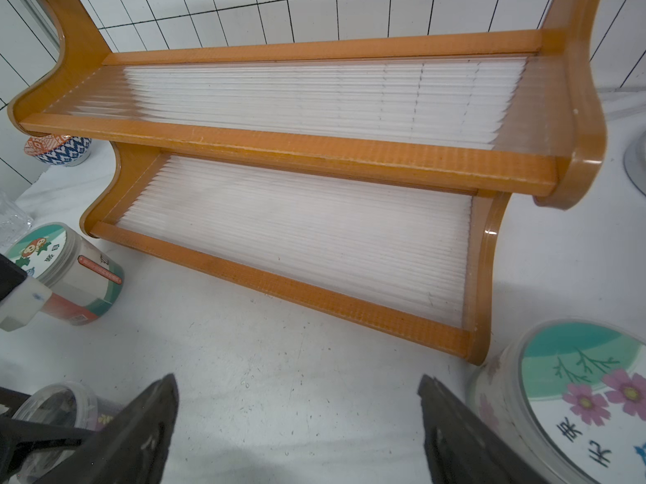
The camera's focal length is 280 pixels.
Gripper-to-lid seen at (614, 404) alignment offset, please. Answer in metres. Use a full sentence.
Relative to where the gripper currently aims, the lid seen at (614, 404) lies 0.158 m to the right and 0.043 m down.
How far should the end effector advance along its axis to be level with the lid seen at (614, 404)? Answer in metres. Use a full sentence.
Looking down the gripper's axis, the fingertips are behind the lid seen at (614, 404) by 0.027 m.
